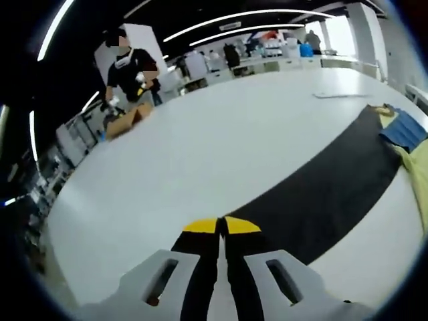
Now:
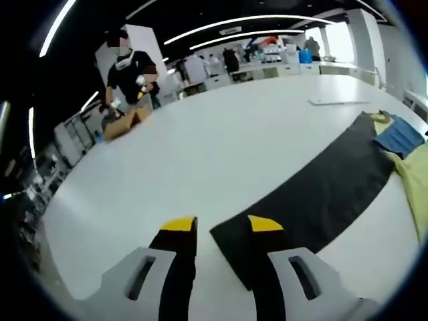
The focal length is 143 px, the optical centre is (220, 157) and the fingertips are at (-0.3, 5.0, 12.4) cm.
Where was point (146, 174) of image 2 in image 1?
[147, 171]
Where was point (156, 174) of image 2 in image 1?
[158, 171]
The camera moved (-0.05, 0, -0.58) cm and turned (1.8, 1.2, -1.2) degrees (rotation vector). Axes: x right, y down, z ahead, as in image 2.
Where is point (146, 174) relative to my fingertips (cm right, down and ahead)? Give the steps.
Same point in image 1: (147, 171)
Lens distortion: small
Without the rotation = (147, 171) rotated by (-1.8, -1.2, 1.2) degrees = (143, 174)
Parallax in x = 143 − 146 = -3 px, too small to triangulate
Depth ≈ 31.1 cm
Right of the camera ≈ -18.0 cm
Down from the camera ≈ 4.0 cm
From the fingertips = (right, down, depth) − fingertips = (-18.0, 4.0, 31.1) − (-0.3, 5.0, 12.4) = (-17.7, -1.0, 18.7) cm
If I closed now, would that point be between the fingertips? no
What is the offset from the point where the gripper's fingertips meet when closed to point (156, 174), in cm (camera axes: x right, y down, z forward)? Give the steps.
Same point in image 1: (158, 171)
Lens distortion: small
Without the rotation = (158, 171) rotated by (-1.8, -1.2, 1.2) degrees = (154, 174)
Parallax in x = 154 − 156 = -2 px, too small to triangulate
Depth ≈ 29.5 cm
Right of the camera ≈ -14.2 cm
Down from the camera ≈ 3.7 cm
From the fingertips = (right, down, depth) − fingertips = (-14.2, 3.7, 29.5) − (-0.3, 5.0, 12.4) = (-13.9, -1.3, 17.1) cm
If I closed now, would that point be between the fingertips? no
